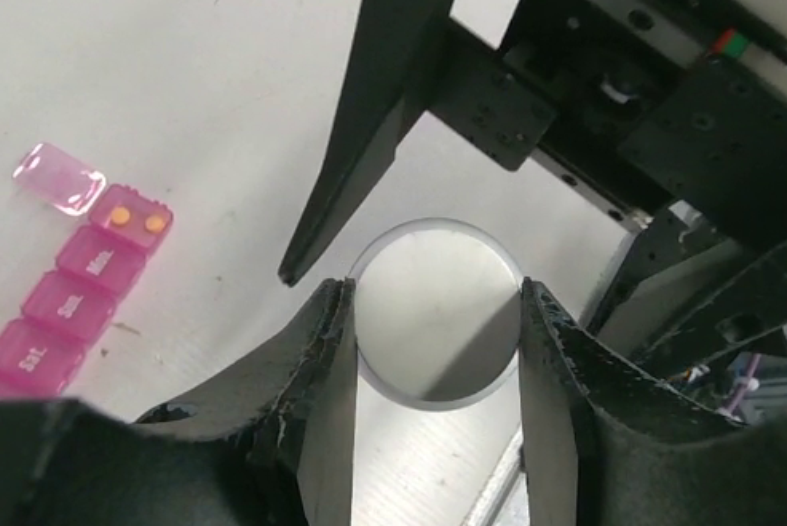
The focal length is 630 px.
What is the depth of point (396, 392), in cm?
13.8
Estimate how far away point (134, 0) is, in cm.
40.9
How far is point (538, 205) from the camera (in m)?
0.481
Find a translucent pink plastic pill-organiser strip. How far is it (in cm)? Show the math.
Location: (37, 354)
Edge pixels: (38, 285), (101, 331)
Apparent size = sqrt((101 - 38)^2 + (331 - 285)^2) = 78 px
Physical size: about 3.9 cm
Distance from the camera = focal length * physical size / apparent size = 630 * 3.9 / 78 = 31.5 cm
